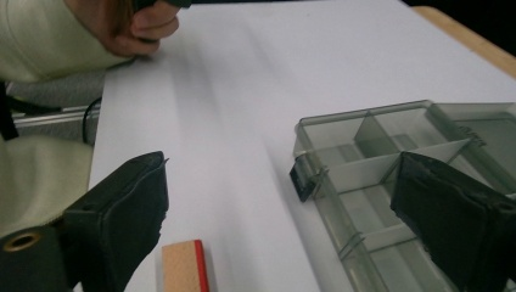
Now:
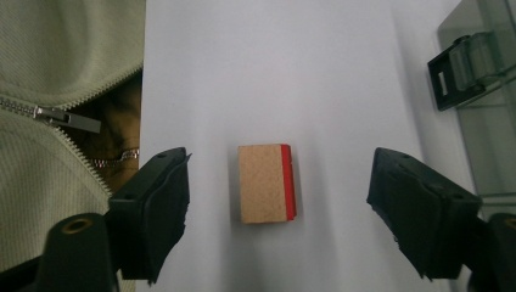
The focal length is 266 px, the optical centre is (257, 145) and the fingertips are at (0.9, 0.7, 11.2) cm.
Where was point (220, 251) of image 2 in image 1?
out of view
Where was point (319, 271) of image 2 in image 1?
out of view
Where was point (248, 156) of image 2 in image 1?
[170, 252]
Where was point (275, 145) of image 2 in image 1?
[190, 241]
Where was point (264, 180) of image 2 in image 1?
[182, 268]
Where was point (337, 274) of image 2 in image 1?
out of view
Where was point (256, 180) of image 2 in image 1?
[176, 270]
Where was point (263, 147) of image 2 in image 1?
[181, 244]
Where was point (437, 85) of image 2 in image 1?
[296, 186]
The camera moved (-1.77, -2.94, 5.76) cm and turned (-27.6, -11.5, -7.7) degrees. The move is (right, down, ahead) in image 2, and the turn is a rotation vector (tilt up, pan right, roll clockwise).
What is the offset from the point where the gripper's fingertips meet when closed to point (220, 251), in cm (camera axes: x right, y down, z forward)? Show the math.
Same point in image 1: out of view, so can't triangulate
Depth ≈ 12.9 cm
Right of the camera = (x − centre x) × depth ÷ focal length = (220 − 257) × 12.9 ÷ 266 = -1.8 cm
Down from the camera = (y − centre y) × depth ÷ focal length = (251 − 145) × 12.9 ÷ 266 = 5.1 cm
Offset = (right, down, depth) − fingertips = (-1.8, 5.1, 12.9) − (0.9, 0.7, 11.2) = (-2.7, 4.4, 1.7) cm
If I closed now, would that point be between the fingertips? no
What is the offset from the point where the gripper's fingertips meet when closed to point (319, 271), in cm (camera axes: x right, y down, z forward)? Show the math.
Same point in image 1: out of view, so can't triangulate
Depth ≈ 12.6 cm
Right of the camera = (x − centre x) × depth ÷ focal length = (319 − 257) × 12.6 ÷ 266 = 2.9 cm
Down from the camera = (y − centre y) × depth ÷ focal length = (271 − 145) × 12.6 ÷ 266 = 6.0 cm
Offset = (right, down, depth) − fingertips = (2.9, 6.0, 12.6) − (0.9, 0.7, 11.2) = (2.0, 5.3, 1.4) cm
If I closed now, would that point be between the fingertips? no
